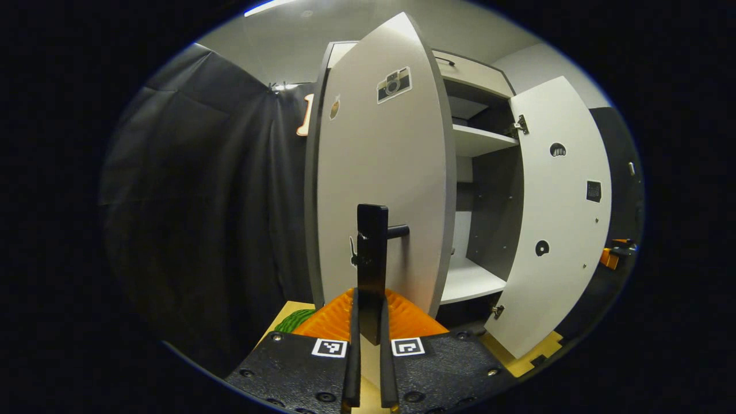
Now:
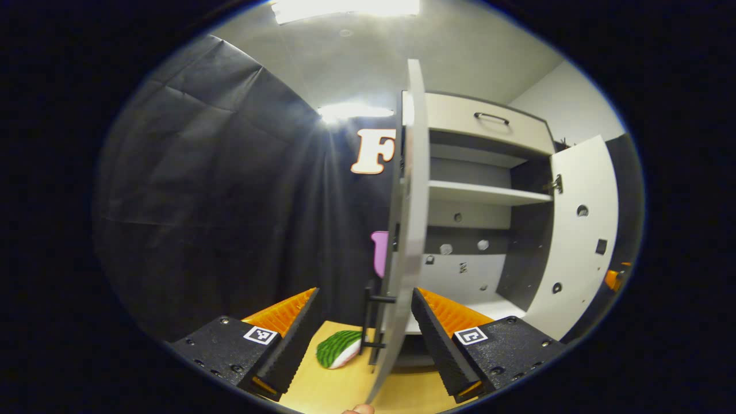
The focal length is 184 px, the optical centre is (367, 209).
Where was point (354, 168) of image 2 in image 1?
[299, 131]
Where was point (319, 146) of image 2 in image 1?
[265, 114]
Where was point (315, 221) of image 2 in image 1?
[264, 191]
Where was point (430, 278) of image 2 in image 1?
hidden
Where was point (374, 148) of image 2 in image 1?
hidden
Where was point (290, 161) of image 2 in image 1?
[230, 130]
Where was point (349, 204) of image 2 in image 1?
[297, 170]
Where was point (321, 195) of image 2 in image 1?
[267, 164]
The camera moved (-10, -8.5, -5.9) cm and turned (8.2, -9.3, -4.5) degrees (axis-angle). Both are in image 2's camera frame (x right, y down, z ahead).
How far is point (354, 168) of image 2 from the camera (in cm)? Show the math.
Match in image 1: (299, 131)
Lens distortion: too large to triangulate
Estimated depth ≈ 94.5 cm
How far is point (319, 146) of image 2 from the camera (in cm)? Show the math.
Match in image 1: (265, 114)
Lens distortion: too large to triangulate
Estimated depth ≈ 96.5 cm
